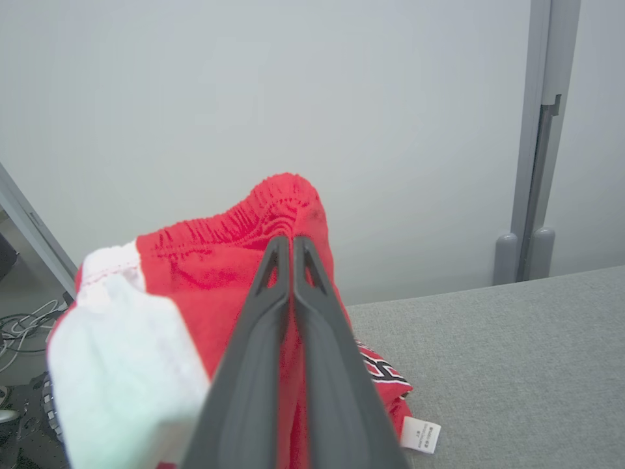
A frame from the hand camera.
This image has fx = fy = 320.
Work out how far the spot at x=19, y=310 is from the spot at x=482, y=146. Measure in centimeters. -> 185.1 centimeters
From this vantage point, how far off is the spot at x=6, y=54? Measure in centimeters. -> 49.2 centimeters
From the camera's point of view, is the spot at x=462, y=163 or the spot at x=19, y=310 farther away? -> the spot at x=19, y=310
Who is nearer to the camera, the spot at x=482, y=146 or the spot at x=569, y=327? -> the spot at x=569, y=327
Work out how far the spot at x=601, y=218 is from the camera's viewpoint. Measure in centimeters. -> 61.5 centimeters
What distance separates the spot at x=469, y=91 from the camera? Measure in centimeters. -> 50.5 centimeters
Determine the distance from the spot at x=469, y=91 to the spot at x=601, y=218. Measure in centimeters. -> 37.9 centimeters
